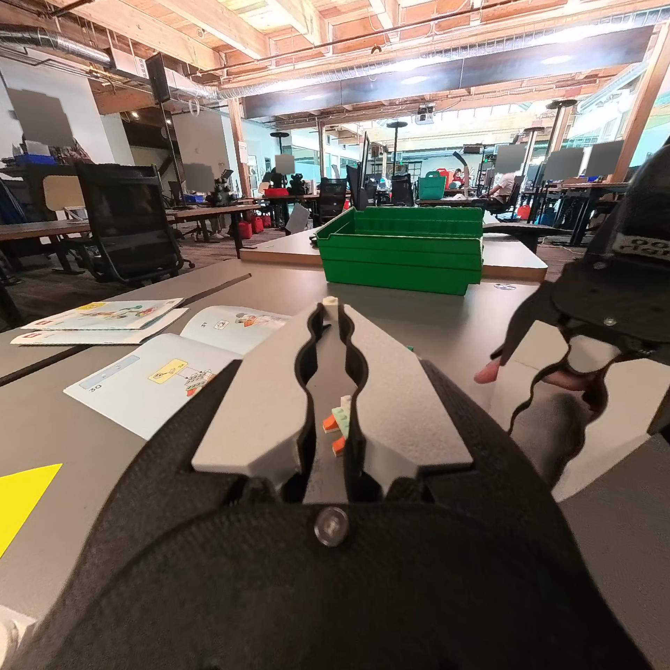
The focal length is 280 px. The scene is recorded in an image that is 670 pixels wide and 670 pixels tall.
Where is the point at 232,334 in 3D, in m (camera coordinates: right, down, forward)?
(-0.130, 0.000, 0.357)

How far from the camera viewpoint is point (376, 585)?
1.71 inches

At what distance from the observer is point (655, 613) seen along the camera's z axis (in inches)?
4.94

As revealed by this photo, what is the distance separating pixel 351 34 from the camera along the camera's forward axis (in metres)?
4.868

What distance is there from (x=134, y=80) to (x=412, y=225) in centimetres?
705.7

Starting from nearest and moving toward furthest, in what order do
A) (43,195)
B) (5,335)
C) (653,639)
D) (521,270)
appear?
(653,639) → (5,335) → (521,270) → (43,195)

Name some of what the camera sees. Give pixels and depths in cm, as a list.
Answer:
- grey table (90, 471): 19.8 cm
- small white brick (330, 301): 13.9 cm
- open instruction booklet (152, 377): 29.0 cm

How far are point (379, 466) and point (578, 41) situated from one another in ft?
22.766

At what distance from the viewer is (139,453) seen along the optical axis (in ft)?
0.218

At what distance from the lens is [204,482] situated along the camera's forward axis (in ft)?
0.198

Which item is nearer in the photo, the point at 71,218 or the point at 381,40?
the point at 71,218

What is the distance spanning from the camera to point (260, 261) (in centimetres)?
77.9

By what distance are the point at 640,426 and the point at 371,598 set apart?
0.631 feet

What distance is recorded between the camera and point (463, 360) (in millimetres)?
311

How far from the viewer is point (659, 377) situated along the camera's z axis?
0.509 ft

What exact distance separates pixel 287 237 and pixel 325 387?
850 millimetres

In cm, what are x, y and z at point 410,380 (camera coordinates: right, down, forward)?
(2.3, 1.4, 8.7)

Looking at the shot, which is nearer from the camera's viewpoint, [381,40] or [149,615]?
[149,615]
